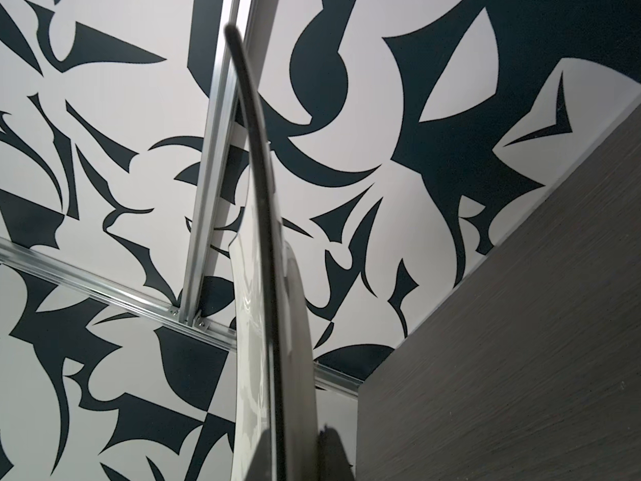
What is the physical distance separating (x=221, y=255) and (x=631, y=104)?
22.77 inches

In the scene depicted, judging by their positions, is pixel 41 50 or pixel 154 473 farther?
pixel 154 473

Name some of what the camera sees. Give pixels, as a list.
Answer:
- plate (259, 205)

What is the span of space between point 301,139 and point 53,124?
37.8 centimetres

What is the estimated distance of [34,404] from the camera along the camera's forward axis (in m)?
0.536

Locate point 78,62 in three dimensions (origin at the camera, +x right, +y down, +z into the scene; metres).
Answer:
(-0.320, -0.220, 0.437)

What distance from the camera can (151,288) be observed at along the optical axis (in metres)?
0.697

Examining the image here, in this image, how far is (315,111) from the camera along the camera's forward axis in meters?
0.446

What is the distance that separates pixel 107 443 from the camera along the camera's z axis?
1.783 feet

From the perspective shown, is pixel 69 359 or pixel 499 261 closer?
pixel 499 261

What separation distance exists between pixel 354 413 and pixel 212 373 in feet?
1.053

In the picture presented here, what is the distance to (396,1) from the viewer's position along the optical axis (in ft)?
1.210

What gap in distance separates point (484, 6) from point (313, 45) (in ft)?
0.580

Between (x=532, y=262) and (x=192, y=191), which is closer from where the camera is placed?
(x=532, y=262)

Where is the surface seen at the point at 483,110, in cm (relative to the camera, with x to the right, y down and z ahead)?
(18.7, -14.1, 41.7)

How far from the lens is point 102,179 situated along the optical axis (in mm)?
547

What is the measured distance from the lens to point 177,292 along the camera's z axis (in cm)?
69.4

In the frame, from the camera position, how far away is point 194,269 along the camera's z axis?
1.988ft
